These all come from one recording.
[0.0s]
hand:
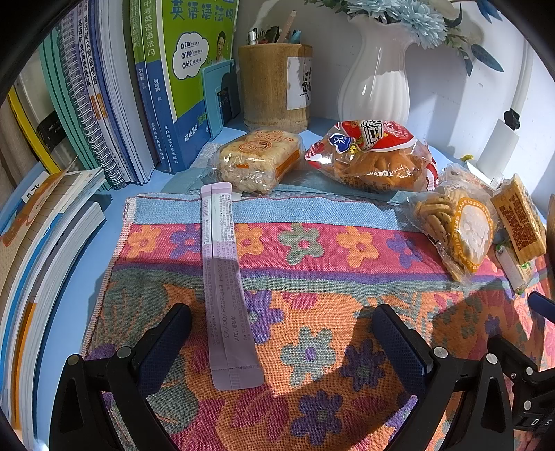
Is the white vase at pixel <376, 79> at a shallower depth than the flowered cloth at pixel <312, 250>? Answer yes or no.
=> no
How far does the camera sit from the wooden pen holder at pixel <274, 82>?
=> approx. 18.6 cm
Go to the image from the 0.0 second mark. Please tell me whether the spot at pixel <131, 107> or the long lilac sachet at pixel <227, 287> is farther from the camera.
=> the spot at pixel <131, 107>
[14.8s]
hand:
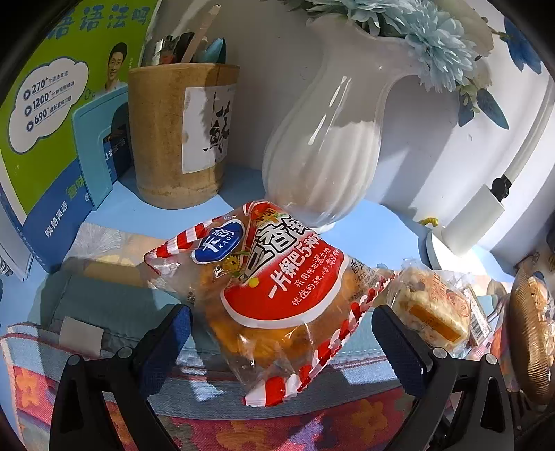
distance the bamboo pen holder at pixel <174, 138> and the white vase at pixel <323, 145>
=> approx. 10.1 cm
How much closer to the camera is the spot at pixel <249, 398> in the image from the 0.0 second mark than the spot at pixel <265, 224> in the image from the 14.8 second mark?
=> 2.9 cm
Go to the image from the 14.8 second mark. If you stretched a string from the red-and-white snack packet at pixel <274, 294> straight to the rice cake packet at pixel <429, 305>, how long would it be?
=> approx. 12.2 cm
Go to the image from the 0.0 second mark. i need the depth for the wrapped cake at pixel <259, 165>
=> approx. 14.2 cm
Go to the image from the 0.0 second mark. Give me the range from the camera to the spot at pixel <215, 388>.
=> approx. 8.1 cm
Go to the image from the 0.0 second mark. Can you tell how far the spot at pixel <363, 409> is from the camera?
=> approx. 7.3 cm
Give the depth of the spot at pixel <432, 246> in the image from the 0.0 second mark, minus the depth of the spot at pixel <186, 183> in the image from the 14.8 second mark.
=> -2.6 cm
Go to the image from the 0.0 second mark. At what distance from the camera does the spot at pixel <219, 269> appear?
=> approx. 11.6 cm
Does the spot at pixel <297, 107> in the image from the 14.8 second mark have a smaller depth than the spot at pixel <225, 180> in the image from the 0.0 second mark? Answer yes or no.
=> yes
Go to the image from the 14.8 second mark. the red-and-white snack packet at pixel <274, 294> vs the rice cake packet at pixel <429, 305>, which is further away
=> the rice cake packet
